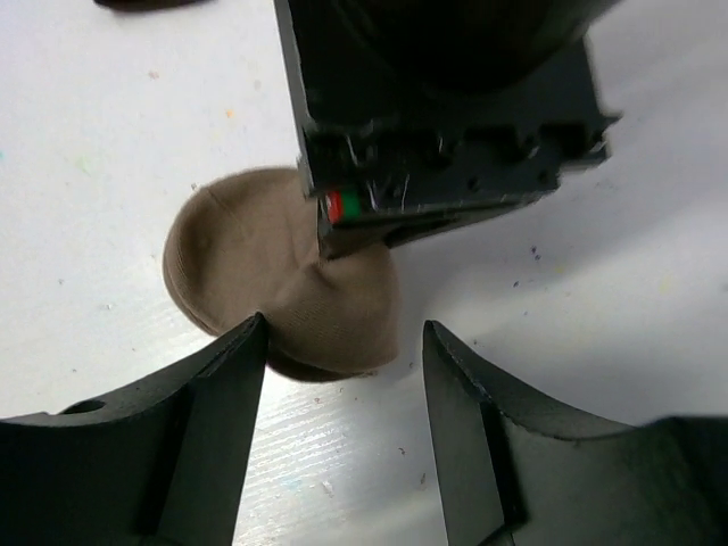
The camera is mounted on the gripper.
What is the lateral distance, with direction, from the gripper tips to the light brown sock at pixel (241,250)? (in millimetres)
Relative to the jaws, the side-to-side position of the light brown sock at pixel (241,250) is 50 millimeters left.
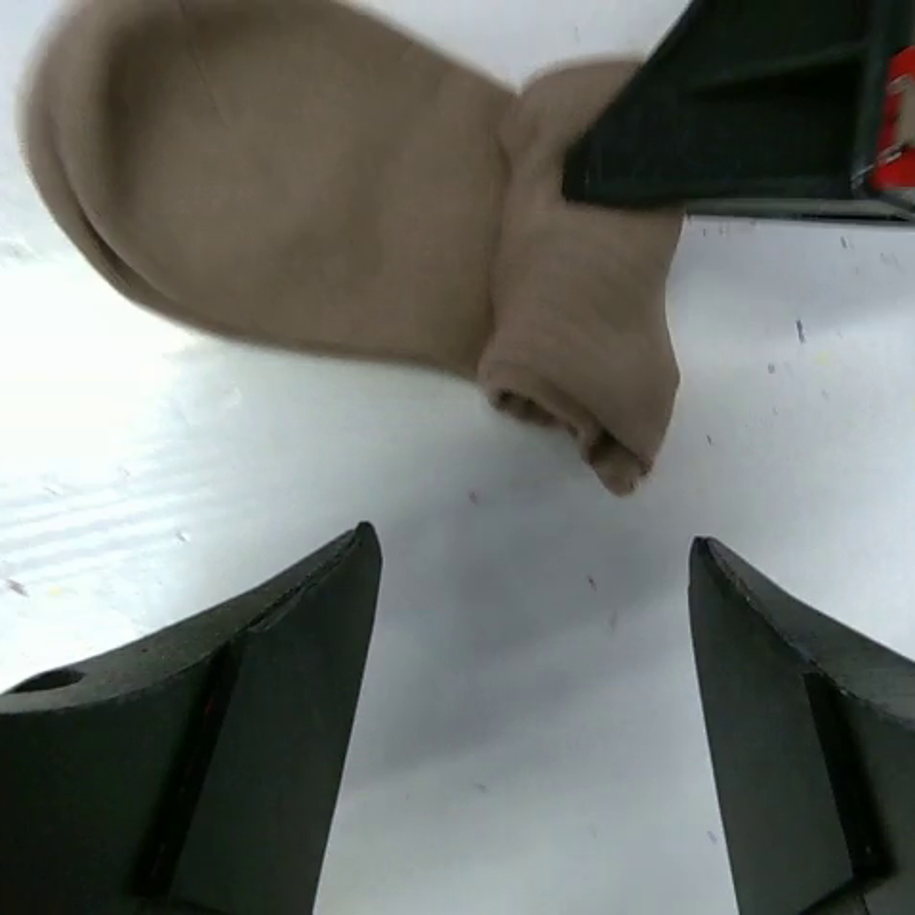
What is the lateral distance, with direction, from the gripper tips to the light brown sock at pixel (281,172)? (in millimetres)
Relative to the jaws, the side-to-side position of the light brown sock at pixel (281,172) is 62 millimeters left.
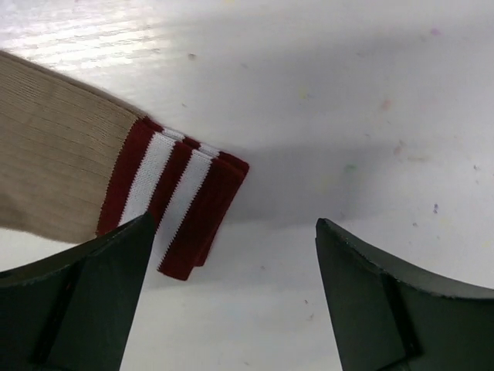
What is the lateral distance, with direction, from the gripper tips to the striped cuff at pixel (168,175)? (in millimetres)
Relative to the jaws, the side-to-side position of the striped cuff at pixel (168,175) is 36 millimeters left.
